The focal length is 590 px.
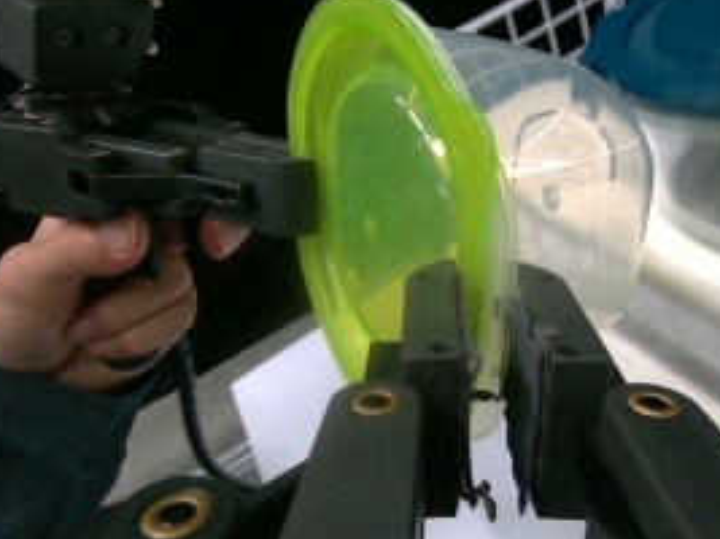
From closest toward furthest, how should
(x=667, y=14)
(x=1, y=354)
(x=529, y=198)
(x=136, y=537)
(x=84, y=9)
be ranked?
1. (x=136, y=537)
2. (x=529, y=198)
3. (x=667, y=14)
4. (x=84, y=9)
5. (x=1, y=354)

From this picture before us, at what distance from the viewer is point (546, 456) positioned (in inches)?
2.98

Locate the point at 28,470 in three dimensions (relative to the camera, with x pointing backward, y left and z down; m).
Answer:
(-0.297, 0.159, 0.097)

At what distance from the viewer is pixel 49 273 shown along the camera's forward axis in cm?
23.5

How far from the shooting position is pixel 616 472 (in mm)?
64

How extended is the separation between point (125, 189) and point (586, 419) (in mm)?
165

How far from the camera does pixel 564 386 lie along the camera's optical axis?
0.073 metres

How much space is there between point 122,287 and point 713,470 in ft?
0.790

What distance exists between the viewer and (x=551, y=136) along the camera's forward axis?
13.1 centimetres

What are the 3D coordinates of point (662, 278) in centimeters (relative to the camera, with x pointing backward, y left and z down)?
(-44.0, -23.9, 0.7)

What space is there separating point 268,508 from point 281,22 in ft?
3.837

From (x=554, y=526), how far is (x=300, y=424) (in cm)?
24.0

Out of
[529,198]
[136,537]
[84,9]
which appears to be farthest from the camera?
[84,9]

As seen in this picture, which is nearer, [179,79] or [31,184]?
[31,184]

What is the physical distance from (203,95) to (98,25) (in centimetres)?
95.3

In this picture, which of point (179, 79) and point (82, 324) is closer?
point (82, 324)

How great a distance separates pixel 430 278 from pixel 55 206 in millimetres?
157

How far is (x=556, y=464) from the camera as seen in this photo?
0.076 m

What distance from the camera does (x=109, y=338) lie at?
0.861ft

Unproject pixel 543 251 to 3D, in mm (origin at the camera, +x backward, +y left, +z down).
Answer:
(-136, -44, -4)

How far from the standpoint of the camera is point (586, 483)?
2.86 inches

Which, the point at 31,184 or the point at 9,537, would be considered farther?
the point at 9,537

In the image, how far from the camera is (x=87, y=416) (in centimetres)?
29.6
